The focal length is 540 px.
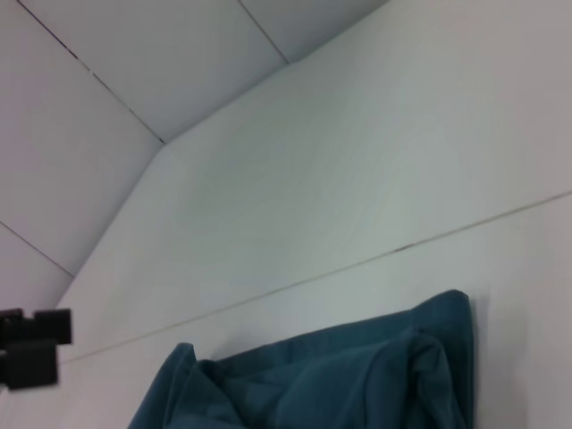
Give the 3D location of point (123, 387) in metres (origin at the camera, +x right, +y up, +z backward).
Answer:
(-0.173, -0.176, -0.565)

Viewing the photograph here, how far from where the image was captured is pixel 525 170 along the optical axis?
0.391 m

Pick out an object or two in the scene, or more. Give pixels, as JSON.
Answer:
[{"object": "shirt", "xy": [357, 376]}]

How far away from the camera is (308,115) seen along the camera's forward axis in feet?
2.475

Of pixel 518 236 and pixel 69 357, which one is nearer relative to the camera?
pixel 518 236

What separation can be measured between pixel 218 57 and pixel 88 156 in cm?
32.1

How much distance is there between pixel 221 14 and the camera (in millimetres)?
961

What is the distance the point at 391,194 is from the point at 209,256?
26.0 cm

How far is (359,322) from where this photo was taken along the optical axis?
0.393 meters

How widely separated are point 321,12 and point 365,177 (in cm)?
48.8

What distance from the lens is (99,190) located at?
1.076m

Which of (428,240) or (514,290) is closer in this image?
(514,290)

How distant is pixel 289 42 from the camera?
3.177 ft

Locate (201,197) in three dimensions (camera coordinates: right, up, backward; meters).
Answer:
(-0.135, 0.029, -0.815)

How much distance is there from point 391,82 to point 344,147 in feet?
0.344

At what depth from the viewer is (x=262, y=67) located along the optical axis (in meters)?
1.022

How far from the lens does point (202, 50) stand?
102.6 centimetres

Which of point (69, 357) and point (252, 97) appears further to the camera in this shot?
point (252, 97)
